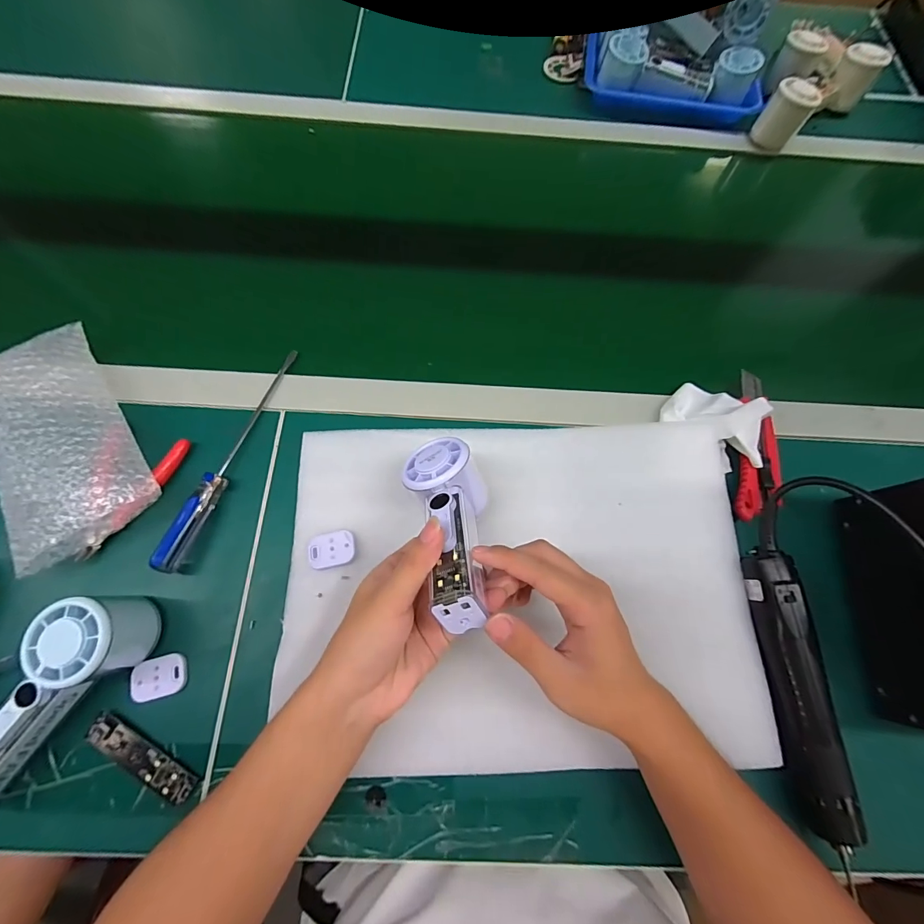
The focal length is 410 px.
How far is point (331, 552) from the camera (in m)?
0.340
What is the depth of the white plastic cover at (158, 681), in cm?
31.9
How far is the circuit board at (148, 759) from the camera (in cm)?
29.9
